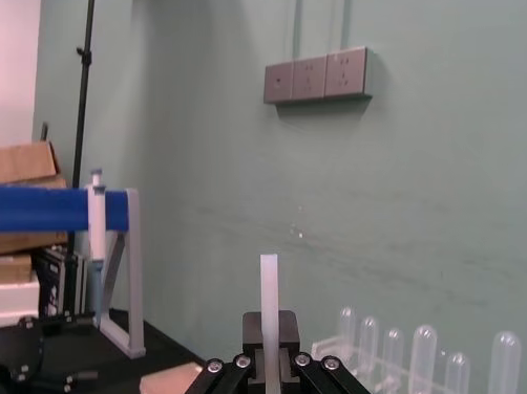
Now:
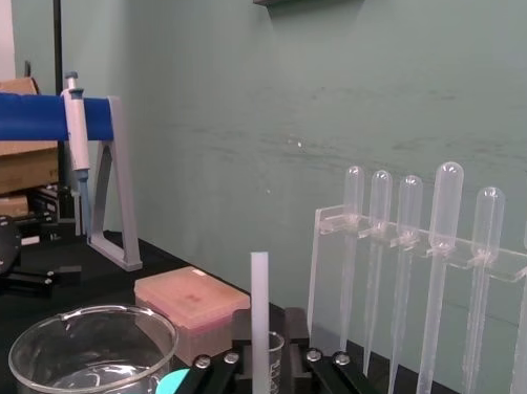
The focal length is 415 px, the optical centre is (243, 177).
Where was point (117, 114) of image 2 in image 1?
[133, 208]
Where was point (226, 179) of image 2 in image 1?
[229, 260]
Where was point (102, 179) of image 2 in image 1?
[113, 262]
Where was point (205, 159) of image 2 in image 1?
[210, 238]
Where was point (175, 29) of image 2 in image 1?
[190, 114]
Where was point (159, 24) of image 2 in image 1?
[175, 107]
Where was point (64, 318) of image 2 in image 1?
out of view
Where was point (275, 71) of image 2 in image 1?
[281, 165]
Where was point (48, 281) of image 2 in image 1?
[67, 388]
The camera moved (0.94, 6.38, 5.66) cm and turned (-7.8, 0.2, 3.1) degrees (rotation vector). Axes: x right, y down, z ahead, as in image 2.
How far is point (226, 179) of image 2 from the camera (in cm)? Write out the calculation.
In image 1: (229, 260)
Lens distortion: small
Without the rotation = (229, 260) rotated by (7.8, -0.2, -3.1) degrees = (231, 203)
Shift in y = 203 - 179 = 24 px
Pixels from centre = 203 - 177 = 26 px
Depth = (focal length × move down - pixels from centre × move ahead) / shift = (415 × 6.38 - 26 × 5.66) / 24 = (2647.7 - 147.16) / 24 = 2500.54 / 24 = 104.2 cm
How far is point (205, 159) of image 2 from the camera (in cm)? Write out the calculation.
In image 1: (210, 238)
Lens distortion: small
Without the rotation = (210, 238) rotated by (7.8, -0.2, -3.1) degrees = (211, 183)
Shift in y = 183 - 159 = 24 px
Pixels from centre = 183 - 177 = 6 px
Depth = (focal length × move down - pixels from centre × move ahead) / shift = (415 × 6.38 - 6 × 5.66) / 24 = (2647.7 - 33.96) / 24 = 2613.74 / 24 = 108.9 cm
